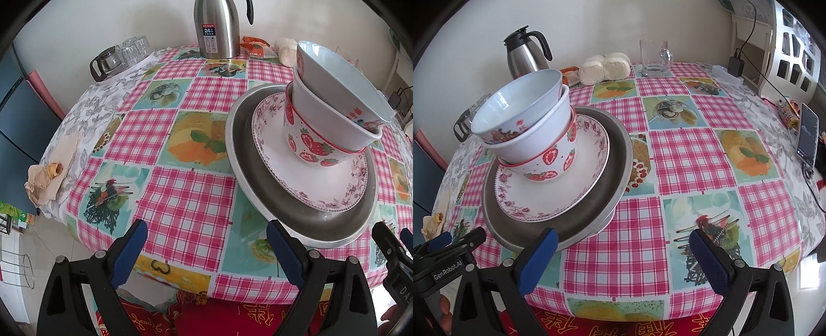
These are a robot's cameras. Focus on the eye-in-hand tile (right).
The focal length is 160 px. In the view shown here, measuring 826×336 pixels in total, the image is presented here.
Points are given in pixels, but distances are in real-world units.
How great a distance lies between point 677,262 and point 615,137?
168 millimetres

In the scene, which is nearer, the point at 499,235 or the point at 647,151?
the point at 499,235

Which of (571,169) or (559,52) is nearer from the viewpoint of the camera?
(571,169)

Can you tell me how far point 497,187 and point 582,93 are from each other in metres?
0.33

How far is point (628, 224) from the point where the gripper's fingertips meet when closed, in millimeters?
63

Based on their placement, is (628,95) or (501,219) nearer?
(501,219)

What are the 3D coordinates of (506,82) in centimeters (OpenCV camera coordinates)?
(-54.0, -46.2, 48.1)

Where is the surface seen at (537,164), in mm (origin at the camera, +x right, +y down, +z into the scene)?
(-87, -18, 146)

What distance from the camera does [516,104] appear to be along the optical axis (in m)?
0.15

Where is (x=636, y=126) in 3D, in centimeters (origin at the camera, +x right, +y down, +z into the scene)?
(2.6, -10.2, 27.7)

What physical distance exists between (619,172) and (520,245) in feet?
0.45

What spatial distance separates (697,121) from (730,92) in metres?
0.22

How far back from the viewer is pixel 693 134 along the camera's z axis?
0.25 m

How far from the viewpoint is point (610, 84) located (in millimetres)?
378

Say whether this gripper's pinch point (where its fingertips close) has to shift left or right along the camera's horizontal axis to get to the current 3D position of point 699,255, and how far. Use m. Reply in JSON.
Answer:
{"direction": "right", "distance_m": 0.050}

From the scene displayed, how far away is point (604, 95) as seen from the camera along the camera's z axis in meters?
0.35

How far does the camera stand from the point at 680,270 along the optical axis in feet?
0.49

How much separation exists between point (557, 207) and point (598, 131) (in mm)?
115

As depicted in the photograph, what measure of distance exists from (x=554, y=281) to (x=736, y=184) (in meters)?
0.28

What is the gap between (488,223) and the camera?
145 millimetres

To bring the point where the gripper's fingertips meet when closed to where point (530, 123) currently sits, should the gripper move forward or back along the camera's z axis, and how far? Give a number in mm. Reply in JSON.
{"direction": "back", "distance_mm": 18}

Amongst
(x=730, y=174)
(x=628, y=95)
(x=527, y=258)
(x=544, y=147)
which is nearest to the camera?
(x=527, y=258)

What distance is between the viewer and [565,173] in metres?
0.20

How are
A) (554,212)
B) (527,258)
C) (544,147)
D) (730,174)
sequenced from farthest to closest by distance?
1. (730,174)
2. (554,212)
3. (544,147)
4. (527,258)

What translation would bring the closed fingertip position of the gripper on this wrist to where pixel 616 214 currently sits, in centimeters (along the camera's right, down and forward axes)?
(-0.9, 0.4, 7.0)

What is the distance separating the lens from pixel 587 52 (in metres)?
0.46

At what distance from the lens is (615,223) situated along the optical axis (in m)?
0.19
